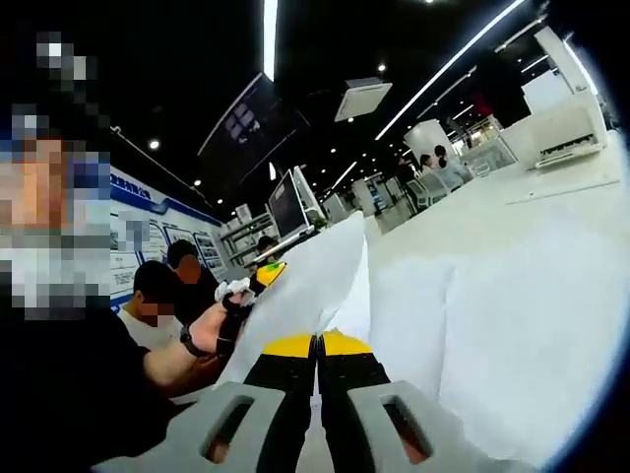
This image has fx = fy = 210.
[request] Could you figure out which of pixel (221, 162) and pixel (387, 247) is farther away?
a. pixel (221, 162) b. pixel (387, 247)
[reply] a
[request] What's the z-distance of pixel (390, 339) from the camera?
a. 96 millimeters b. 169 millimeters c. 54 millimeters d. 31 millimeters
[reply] b
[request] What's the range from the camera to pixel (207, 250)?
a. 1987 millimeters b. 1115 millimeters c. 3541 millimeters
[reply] c
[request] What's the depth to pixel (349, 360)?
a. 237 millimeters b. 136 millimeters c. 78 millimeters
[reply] c
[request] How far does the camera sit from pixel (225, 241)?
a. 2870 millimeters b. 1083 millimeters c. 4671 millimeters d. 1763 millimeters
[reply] c
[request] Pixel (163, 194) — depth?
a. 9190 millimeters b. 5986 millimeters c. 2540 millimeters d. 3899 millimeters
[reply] c
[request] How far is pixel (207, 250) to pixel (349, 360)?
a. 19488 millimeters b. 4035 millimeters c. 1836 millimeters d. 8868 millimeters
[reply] b
